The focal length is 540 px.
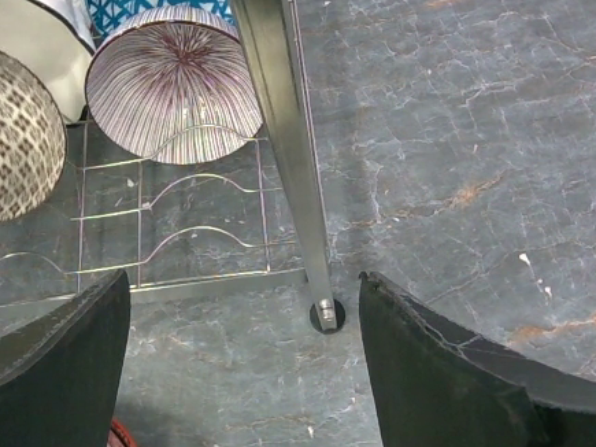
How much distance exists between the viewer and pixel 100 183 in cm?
40.7

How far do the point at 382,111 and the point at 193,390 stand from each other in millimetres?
243

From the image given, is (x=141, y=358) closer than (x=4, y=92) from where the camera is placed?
No

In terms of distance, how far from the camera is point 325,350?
0.350 meters

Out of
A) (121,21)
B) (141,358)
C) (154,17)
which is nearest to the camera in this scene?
(154,17)

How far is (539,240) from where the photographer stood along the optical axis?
0.367m

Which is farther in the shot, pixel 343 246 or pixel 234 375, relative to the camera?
pixel 343 246

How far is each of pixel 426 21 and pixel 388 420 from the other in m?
0.386

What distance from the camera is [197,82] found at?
1.169 ft

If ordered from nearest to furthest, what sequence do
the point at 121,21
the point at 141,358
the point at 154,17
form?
1. the point at 154,17
2. the point at 121,21
3. the point at 141,358

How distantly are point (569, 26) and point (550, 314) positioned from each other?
0.225 meters

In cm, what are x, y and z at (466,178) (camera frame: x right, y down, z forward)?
(11.7, -3.1, 38.6)

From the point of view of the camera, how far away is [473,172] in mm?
388

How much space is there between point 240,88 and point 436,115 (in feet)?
0.492

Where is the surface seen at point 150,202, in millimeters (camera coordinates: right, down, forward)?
(-113, -16, 398)

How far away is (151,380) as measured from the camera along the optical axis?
0.350 meters

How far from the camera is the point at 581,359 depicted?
339mm

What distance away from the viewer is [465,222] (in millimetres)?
375

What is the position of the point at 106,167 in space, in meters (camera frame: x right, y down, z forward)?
(-0.152, -0.044, 0.411)

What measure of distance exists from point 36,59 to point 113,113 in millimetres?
57

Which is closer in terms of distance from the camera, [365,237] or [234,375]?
[234,375]

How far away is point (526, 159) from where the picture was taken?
1.274 ft

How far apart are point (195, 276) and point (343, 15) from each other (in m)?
0.246
